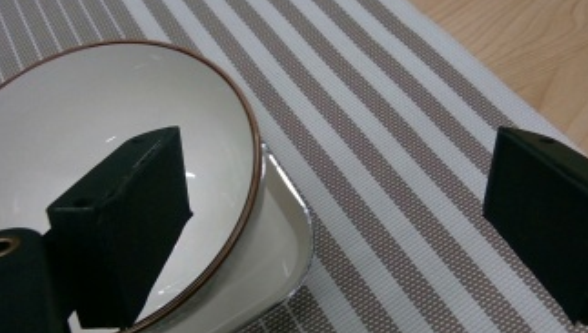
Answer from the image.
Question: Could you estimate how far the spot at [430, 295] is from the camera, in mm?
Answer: about 170 mm

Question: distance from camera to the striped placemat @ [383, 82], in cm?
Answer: about 22.4 cm

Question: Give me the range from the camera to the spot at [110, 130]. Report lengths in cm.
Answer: about 18.4 cm

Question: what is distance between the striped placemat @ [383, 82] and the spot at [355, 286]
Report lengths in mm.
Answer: about 115 mm

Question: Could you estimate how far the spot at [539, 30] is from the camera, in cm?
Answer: about 22.9 cm

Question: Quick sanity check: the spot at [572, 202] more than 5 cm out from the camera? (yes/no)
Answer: yes

